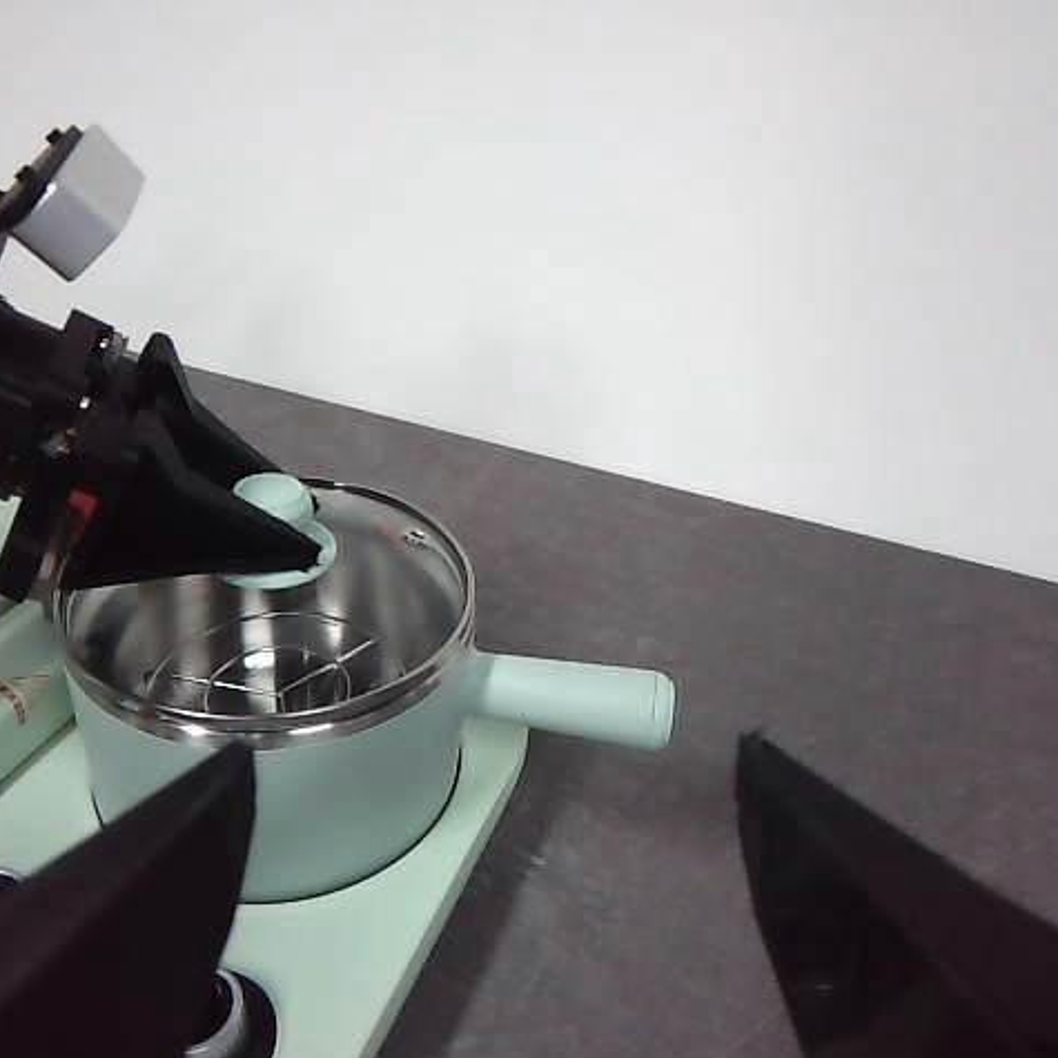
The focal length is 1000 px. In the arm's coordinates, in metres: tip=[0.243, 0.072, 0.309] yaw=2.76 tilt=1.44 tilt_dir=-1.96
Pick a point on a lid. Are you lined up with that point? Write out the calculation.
Lid: pixel (206, 658)
Where the gripper would land if it went straight down: below the picture
Error right in the picture ≈ -0.116 m
Error up in the picture ≈ 0.257 m
Picture right, in the arm's axes = (cos(yaw), sin(yaw)) = (cos(2.76), sin(2.76)) = (-0.928, 0.372)
Picture up, in the arm's axes = (-sin(yaw), cos(yaw)) = (-0.372, -0.928)
Move = error right × picture right + error up × picture up = -0.116 × (-0.928, 0.372) + 0.257 × (-0.372, -0.928) = (0.012, -0.282) m
Target = tip + move = (0.243, 0.072) + (0.012, -0.282) = (0.255, -0.210) m
Length of the move = √(0.012² + (-0.282)²) = 0.282 m
Lined up (within 0.02 m)? 0.282 ≥ 0.02, so no
